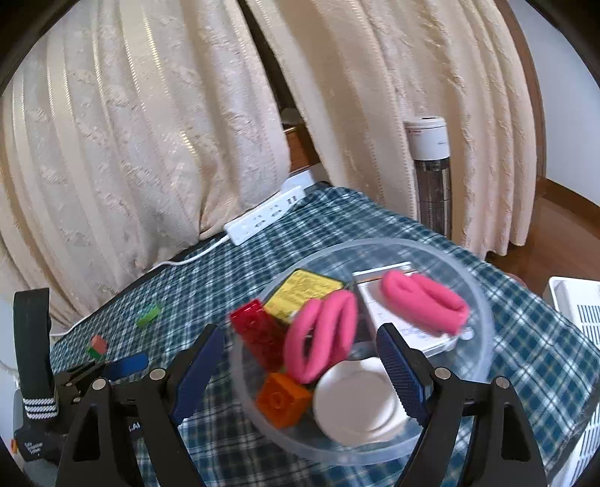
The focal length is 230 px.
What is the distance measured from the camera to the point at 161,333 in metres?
0.310

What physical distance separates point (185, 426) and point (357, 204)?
428mm

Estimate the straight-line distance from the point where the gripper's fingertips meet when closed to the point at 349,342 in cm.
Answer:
6.2

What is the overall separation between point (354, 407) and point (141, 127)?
52.9 cm

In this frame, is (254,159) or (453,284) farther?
(254,159)

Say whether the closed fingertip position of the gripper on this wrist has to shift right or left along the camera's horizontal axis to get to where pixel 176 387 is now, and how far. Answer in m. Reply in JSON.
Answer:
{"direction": "left", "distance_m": 0.044}

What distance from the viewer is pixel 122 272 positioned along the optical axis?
498 mm

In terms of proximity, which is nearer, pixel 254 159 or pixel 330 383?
pixel 330 383

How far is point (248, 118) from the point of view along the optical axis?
0.335 meters

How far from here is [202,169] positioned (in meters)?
0.444

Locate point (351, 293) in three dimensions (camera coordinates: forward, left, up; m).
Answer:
(0.189, -0.041, -0.025)

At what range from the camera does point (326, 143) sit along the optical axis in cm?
49.5

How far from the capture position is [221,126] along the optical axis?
412mm

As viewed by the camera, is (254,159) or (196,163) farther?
(196,163)

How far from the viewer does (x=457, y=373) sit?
136mm

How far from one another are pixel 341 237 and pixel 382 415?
263mm

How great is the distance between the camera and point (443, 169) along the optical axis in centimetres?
46.7

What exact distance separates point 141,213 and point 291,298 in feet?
1.304

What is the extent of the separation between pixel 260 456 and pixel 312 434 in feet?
0.159

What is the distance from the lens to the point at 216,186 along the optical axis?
0.494m

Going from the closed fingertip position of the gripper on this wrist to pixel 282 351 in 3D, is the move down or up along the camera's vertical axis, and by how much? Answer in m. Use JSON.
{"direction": "down", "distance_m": 0.041}

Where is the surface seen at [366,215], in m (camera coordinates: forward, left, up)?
(0.365, -0.107, 0.078)

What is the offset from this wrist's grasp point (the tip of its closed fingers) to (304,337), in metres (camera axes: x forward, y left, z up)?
(0.045, -0.001, -0.021)

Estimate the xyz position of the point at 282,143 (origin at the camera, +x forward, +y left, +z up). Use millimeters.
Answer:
(407, 36, 234)

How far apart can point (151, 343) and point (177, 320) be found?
63mm

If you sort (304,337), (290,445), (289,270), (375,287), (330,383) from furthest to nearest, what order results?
(289,270) → (375,287) → (304,337) → (330,383) → (290,445)

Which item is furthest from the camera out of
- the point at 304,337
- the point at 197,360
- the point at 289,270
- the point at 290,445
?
the point at 289,270
